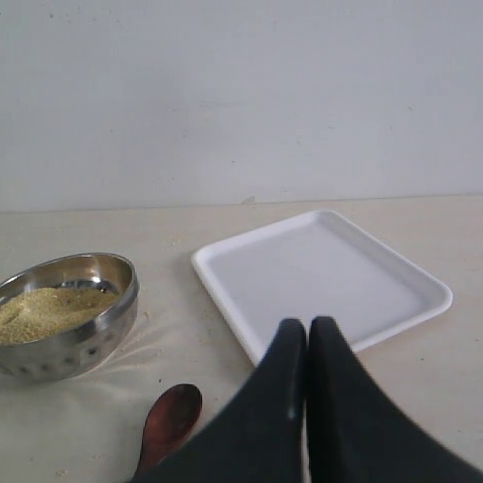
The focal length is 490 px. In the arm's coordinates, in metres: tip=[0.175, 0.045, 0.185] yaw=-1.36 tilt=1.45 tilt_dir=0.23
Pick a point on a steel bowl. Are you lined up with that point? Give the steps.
Steel bowl: at (71, 347)
Spot straight below the gripper: below the picture
Offset right in the picture ~ -0.210 m
Offset up in the picture ~ 0.216 m
Picture right, in the arm's axes = (cos(yaw), sin(yaw)) = (cos(-1.36), sin(-1.36)) = (0.209, -0.978)
Picture up, in the arm's axes = (-sin(yaw), cos(yaw)) = (0.978, 0.209)
Move = offset right * picture right + offset up * picture up = -0.210 * (0.209, -0.978) + 0.216 * (0.978, 0.209) = (0.167, 0.251) m
New position = tip + move = (0.175, 0.045) + (0.167, 0.251) = (0.342, 0.296) m
Length of the move = sqrt(0.167**2 + 0.251**2) = 0.301 m
Lined up (within 0.02 m)? 0.301 >= 0.02, so no
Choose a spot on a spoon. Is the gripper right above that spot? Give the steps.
Spoon: at (172, 424)
Spot straight below the gripper: below the picture
Offset right in the picture ~ -0.127 m
Offset up in the picture ~ 0.167 m
Picture right, in the arm's axes = (cos(yaw), sin(yaw)) = (cos(-1.36), sin(-1.36)) = (0.209, -0.978)
Picture up, in the arm's axes = (-sin(yaw), cos(yaw)) = (0.978, 0.209)
Move = offset right * picture right + offset up * picture up = -0.127 * (0.209, -0.978) + 0.167 * (0.978, 0.209) = (0.137, 0.159) m
New position = tip + move = (0.175, 0.045) + (0.137, 0.159) = (0.312, 0.204) m
Length of the move = sqrt(0.137**2 + 0.159**2) = 0.210 m
Lined up (within 0.02 m)? 0.210 >= 0.02, so no
